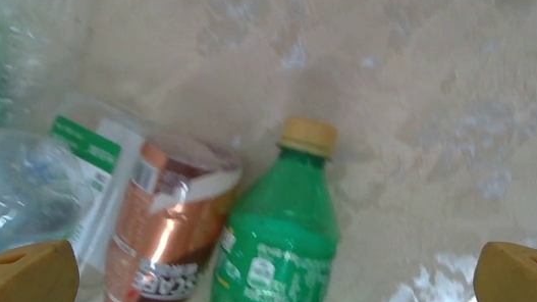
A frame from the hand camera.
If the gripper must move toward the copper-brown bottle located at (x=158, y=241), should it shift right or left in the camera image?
left

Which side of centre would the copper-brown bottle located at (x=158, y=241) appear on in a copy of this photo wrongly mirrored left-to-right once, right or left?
right

